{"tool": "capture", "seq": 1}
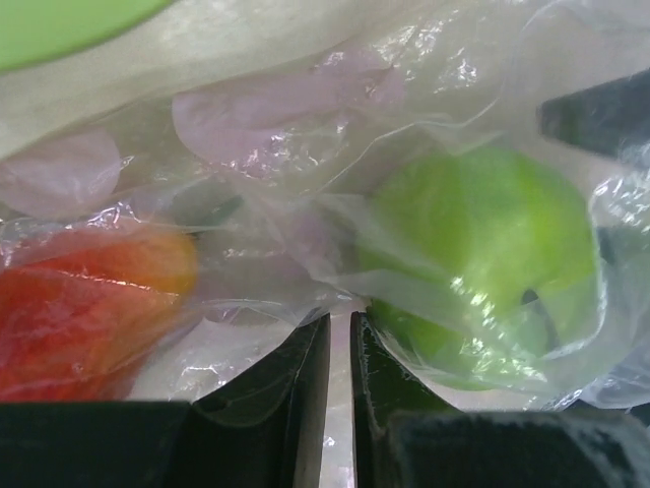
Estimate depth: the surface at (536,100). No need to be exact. ~16 centimetres
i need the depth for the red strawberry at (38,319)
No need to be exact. ~13 centimetres
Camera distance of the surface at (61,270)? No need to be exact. ~13 centimetres
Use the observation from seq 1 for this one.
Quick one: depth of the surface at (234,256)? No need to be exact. ~14 centimetres
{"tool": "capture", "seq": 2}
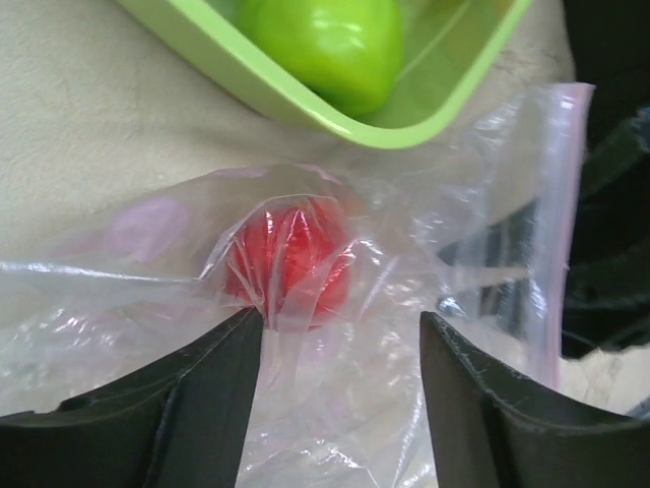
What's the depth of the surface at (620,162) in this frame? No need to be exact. ~18 centimetres
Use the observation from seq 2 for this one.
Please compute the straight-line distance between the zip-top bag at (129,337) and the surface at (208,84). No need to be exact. ~13 centimetres
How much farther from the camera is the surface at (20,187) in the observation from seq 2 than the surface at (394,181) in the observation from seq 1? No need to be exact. 4 centimetres
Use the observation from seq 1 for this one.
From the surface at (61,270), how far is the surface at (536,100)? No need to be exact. ~17 centimetres
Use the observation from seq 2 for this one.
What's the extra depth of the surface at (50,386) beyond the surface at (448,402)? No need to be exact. ~9 centimetres
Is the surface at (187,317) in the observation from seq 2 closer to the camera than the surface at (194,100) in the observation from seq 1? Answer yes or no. no
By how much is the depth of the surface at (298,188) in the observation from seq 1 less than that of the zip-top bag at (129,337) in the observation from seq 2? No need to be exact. 6 centimetres
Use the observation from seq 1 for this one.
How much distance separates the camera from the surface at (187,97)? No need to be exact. ~13 centimetres
